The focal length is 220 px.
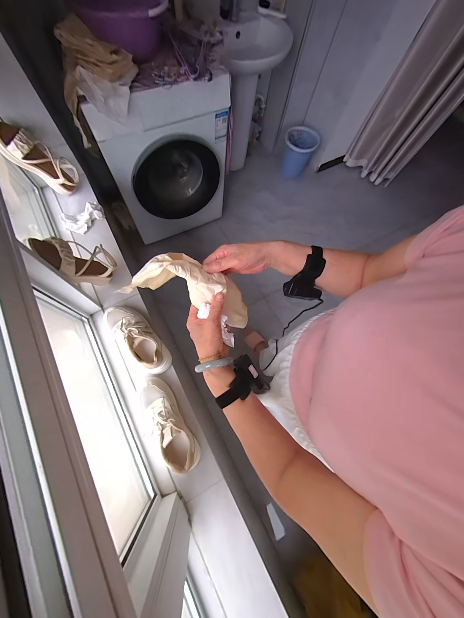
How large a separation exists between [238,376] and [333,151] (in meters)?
2.27

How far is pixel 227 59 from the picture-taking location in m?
1.05

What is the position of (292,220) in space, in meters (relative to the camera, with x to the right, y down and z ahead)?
(0.460, -0.692, 1.768)

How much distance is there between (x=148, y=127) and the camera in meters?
0.88

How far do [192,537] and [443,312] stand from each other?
732 millimetres

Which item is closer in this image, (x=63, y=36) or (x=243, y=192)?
(x=63, y=36)

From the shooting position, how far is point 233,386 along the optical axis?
382 mm

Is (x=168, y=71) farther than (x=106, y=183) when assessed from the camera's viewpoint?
No

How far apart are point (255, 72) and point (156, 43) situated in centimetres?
60.9

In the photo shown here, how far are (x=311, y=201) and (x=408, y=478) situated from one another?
6.755ft

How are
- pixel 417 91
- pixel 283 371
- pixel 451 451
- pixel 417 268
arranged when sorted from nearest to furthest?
1. pixel 451 451
2. pixel 417 268
3. pixel 283 371
4. pixel 417 91

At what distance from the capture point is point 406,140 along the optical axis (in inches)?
73.50

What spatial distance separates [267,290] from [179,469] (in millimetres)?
1088

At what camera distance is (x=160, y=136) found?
0.93 meters

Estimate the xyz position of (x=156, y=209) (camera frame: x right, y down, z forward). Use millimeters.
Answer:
(-444, -582, 1274)

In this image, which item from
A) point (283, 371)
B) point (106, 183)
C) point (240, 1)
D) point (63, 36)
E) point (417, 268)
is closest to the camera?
point (417, 268)

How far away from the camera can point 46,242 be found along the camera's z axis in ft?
1.79

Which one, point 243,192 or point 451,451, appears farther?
point 243,192

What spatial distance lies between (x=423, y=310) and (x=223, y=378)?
282 millimetres

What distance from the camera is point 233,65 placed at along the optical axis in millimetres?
1085

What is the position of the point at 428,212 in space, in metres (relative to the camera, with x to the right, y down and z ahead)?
(1.758, -0.875, 2.103)

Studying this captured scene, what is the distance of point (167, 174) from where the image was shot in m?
1.37

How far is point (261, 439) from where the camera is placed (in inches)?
14.29
